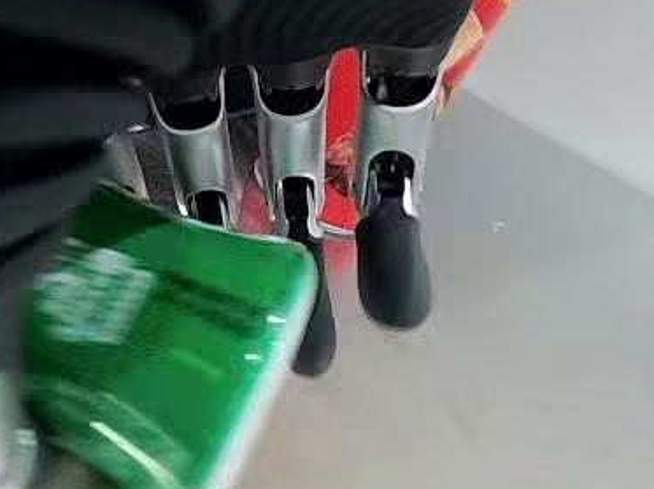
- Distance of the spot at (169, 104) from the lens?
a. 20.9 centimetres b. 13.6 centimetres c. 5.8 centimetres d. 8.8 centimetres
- b.
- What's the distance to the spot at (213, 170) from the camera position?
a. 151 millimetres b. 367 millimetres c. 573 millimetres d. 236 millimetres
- a.
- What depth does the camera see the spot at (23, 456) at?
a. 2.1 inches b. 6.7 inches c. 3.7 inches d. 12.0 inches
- c.
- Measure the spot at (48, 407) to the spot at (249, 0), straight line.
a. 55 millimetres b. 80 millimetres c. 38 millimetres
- b.
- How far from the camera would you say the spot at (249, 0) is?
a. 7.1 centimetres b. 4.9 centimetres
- a.
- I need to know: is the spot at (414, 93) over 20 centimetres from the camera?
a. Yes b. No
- b.
